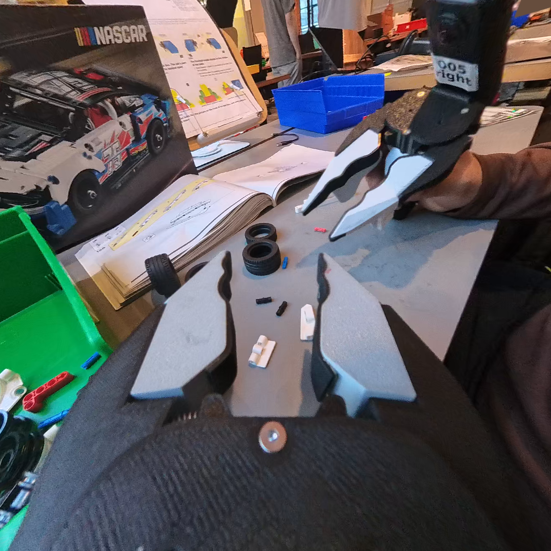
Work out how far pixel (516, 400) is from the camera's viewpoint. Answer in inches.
7.4 inches
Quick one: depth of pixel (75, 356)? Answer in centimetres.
21.8 centimetres
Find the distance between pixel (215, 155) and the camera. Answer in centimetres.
66.2 centimetres
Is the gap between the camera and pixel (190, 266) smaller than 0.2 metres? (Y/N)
N
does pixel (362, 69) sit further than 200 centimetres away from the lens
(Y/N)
N
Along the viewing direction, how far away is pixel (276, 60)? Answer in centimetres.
251.4 centimetres
